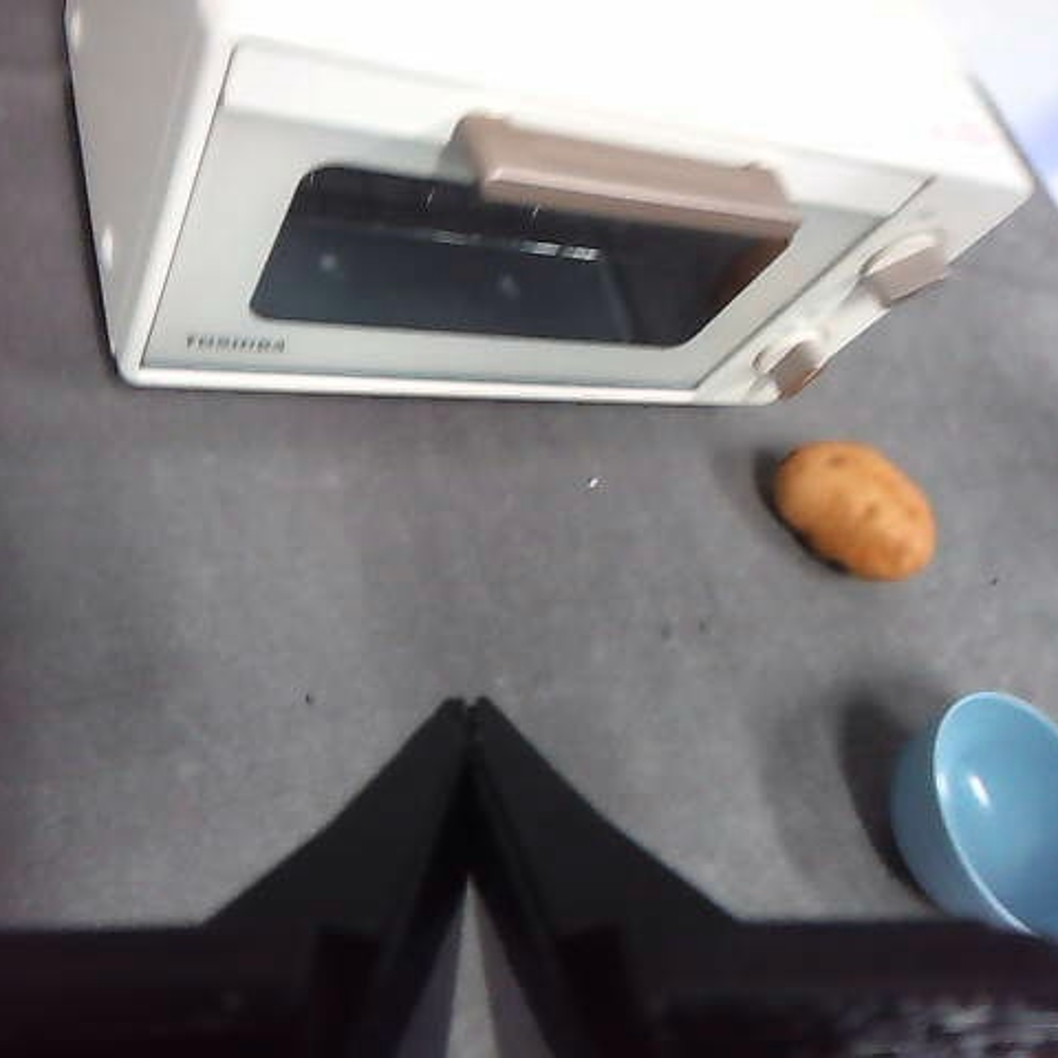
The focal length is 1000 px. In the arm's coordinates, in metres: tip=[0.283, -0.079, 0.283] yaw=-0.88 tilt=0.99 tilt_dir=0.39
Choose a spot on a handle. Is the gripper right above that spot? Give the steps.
Handle: at (525, 166)
Spot straight below the gripper: (140, 1028)
Error right in the picture ≈ 0.052 m
Error up in the picture ≈ 0.227 m
Picture right, in the arm's axes = (cos(yaw), sin(yaw)) = (cos(-0.88), sin(-0.88)) = (0.637, -0.771)
Picture up, in the arm's axes = (-sin(yaw), cos(yaw)) = (0.771, 0.637)
Move = error right · picture right + error up · picture up = 0.052 · (0.637, -0.771) + 0.227 · (0.771, 0.637) = (0.208, 0.105) m
New position = tip + move = (0.283, -0.079) + (0.208, 0.105) = (0.491, 0.026) m
Length of the move = √(0.208² + 0.105²) = 0.233 m
Lined up (within 0.02 m)? 0.233 ≥ 0.02, so no
